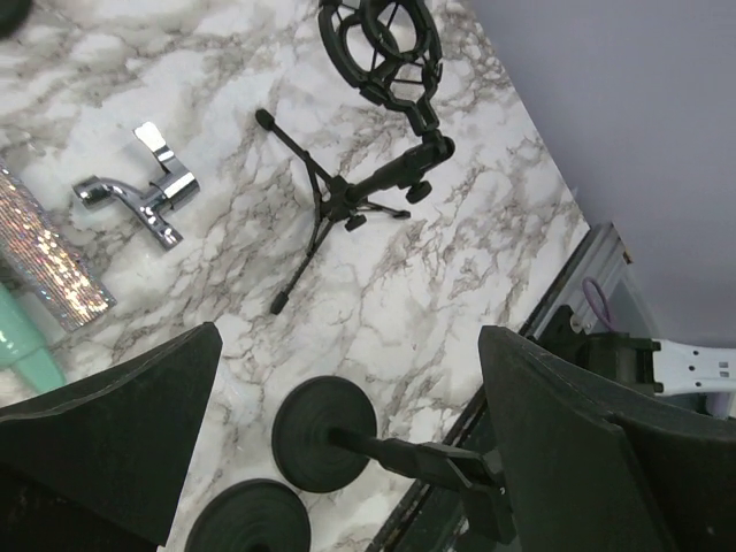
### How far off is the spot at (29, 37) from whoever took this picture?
About 13.7 in

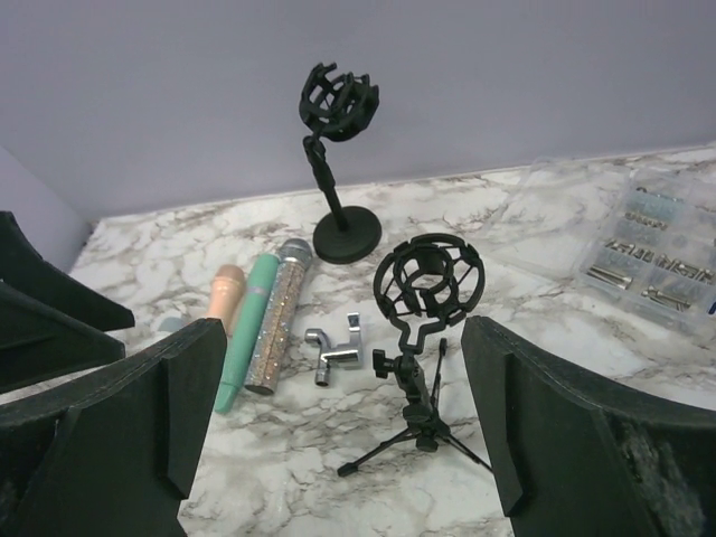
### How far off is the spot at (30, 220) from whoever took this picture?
About 31.7 in

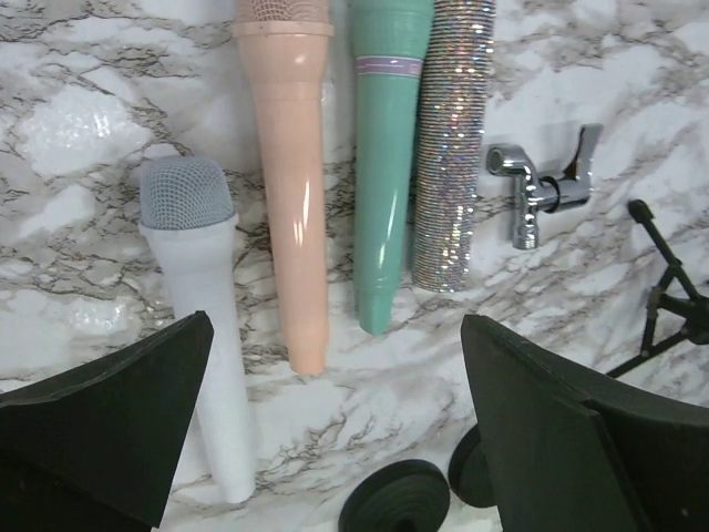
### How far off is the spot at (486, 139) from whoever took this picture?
About 12.2 in

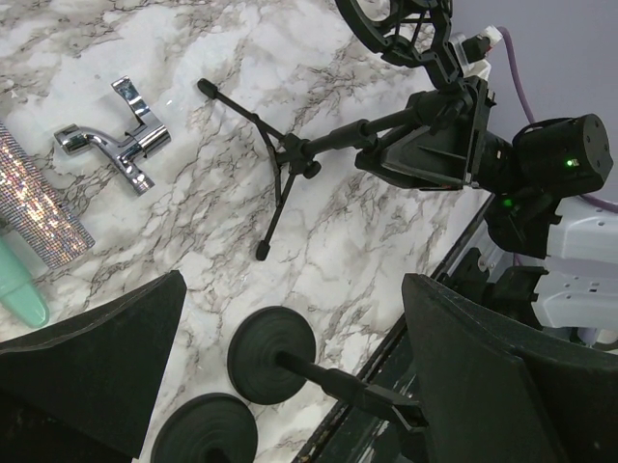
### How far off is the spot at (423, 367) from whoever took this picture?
About 4.8 in

